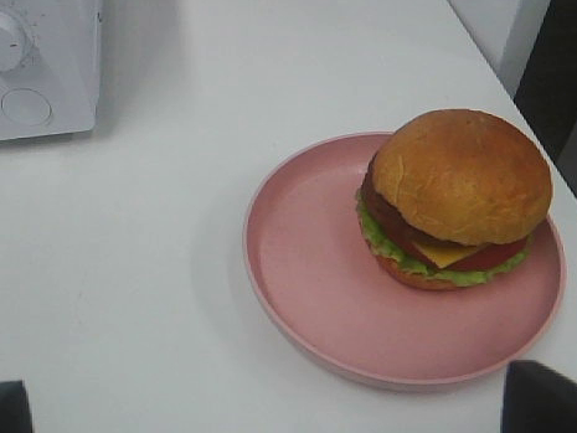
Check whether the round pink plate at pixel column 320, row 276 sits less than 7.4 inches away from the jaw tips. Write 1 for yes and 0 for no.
0
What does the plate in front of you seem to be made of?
Probably plastic
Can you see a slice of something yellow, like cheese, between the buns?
Yes, a yellow corner that looks like cheese pokes out between the buns.
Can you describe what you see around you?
I see a burger with lettuce, tomato, cheese and a patty sitting on the right side of a round pink plate. The plate is on a white surface, and part of a grey device with round features shows at the upper left. Dark parts that look like my gripper are at the bottom corners.
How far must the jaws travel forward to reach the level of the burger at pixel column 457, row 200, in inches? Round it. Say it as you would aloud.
nine inches
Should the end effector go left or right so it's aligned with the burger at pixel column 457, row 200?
right
